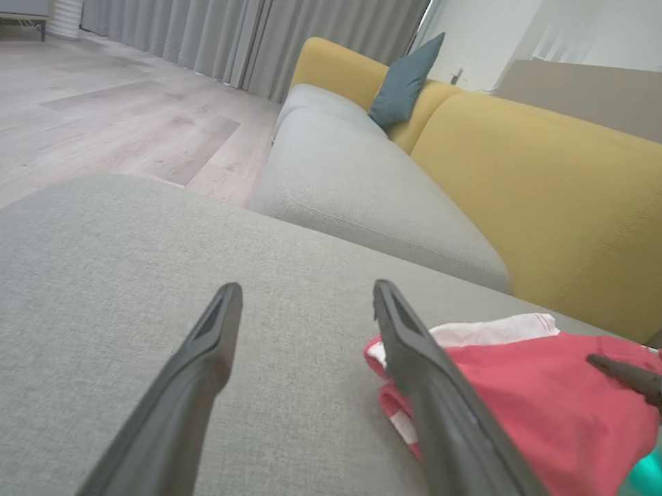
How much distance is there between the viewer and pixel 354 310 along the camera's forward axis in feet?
1.037

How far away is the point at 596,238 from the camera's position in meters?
0.662

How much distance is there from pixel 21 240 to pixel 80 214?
59 mm

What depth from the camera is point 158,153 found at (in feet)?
4.487

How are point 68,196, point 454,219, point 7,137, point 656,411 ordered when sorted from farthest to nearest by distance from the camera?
point 7,137 > point 454,219 > point 68,196 > point 656,411

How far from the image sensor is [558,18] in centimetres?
160.6

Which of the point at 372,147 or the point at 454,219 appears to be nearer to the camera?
the point at 454,219

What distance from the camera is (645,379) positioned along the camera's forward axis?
10.82 inches

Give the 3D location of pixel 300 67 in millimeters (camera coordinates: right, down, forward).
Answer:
(-243, -1418, 2685)

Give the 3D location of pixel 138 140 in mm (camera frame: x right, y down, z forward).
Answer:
(-821, -463, 1391)

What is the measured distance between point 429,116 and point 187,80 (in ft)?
7.225

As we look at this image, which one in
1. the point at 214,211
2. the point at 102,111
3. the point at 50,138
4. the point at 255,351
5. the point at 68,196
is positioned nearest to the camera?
the point at 255,351

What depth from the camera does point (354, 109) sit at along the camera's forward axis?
6.832 ft

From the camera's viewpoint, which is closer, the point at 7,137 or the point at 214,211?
the point at 214,211

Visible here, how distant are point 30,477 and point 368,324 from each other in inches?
9.65

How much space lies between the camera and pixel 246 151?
1832mm

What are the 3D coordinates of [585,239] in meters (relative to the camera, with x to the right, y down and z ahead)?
(0.490, -0.016, 0.676)

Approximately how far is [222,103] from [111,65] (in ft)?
2.620

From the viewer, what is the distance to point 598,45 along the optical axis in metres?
1.574

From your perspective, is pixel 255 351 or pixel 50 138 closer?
pixel 255 351

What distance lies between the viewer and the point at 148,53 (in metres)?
3.177

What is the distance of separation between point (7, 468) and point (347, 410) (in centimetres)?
18.1

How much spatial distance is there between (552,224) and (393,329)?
32.04 inches
